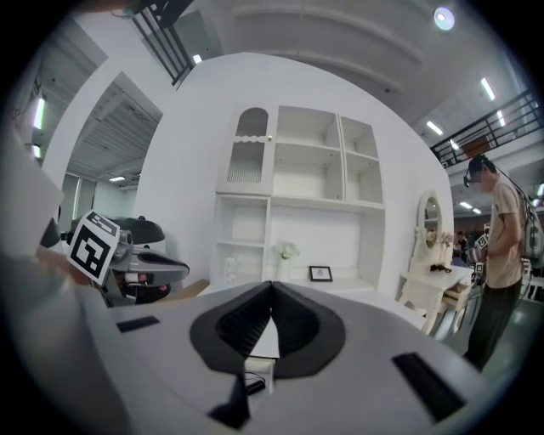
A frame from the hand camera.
Give the depth of the point at column 326, row 242 relative to the camera.
a) 850mm b) 1558mm
Answer:
a
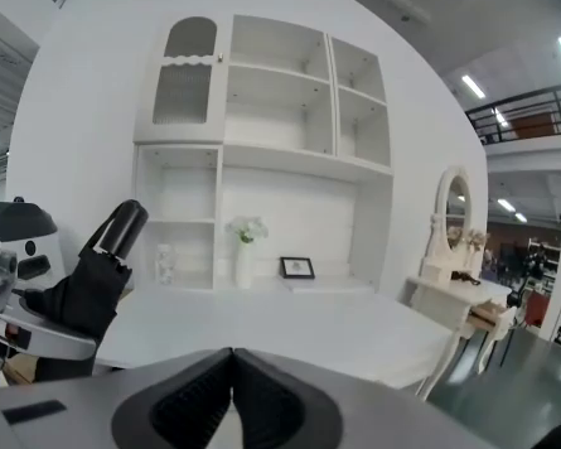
Give the depth of the point at column 153, row 251 relative to the camera.
a) 1095mm b) 599mm
Answer:
b
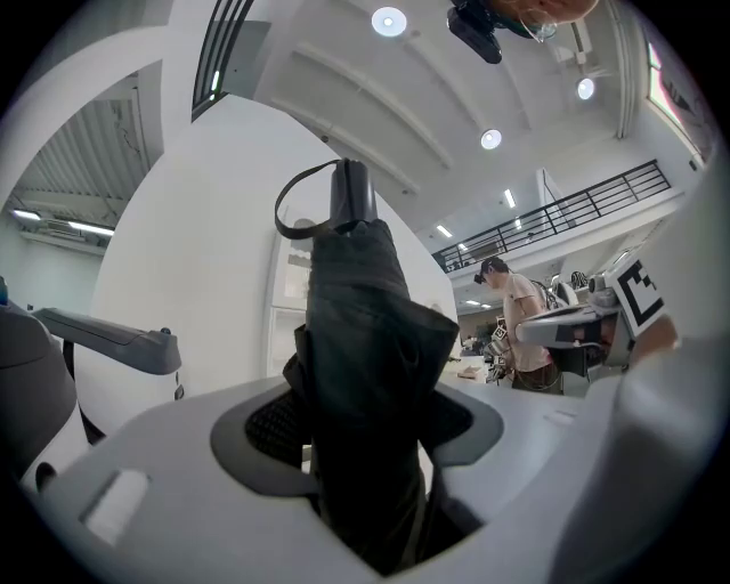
Give the depth of the point at column 472, row 365 relative to the camera.
a) 2691mm b) 4409mm c) 7223mm d) 1643mm
Answer:
d
